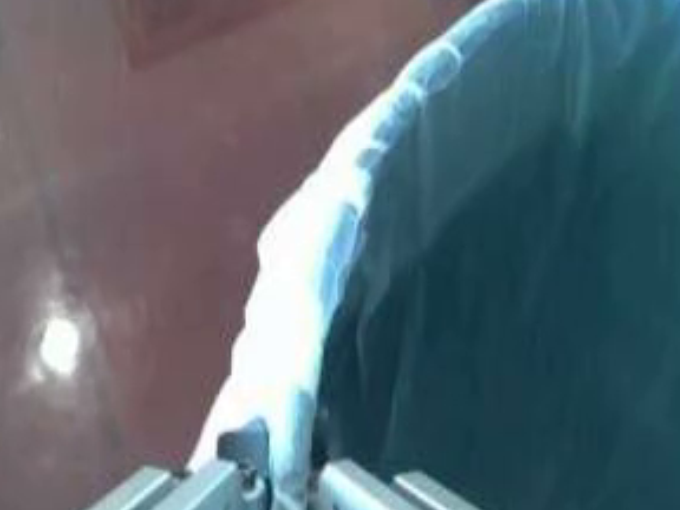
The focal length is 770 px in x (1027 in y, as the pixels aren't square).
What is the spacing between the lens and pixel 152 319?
0.559m

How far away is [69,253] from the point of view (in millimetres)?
582

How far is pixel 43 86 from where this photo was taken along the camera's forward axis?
662 mm

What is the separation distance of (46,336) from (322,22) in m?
0.341

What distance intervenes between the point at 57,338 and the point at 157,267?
85 millimetres

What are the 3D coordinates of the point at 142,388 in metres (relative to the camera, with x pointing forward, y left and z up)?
(0.533, 0.141, -0.071)

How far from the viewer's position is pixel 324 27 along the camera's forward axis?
0.722m

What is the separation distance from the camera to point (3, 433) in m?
0.509

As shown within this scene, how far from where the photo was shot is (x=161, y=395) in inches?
20.98

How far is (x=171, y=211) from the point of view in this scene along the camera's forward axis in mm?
607

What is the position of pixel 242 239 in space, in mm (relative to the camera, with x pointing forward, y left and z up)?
(601, 79, 10)

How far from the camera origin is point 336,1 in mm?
740

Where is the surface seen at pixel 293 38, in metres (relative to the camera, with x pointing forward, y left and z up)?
(0.712, 0.045, 0.153)

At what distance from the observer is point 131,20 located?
0.710 metres
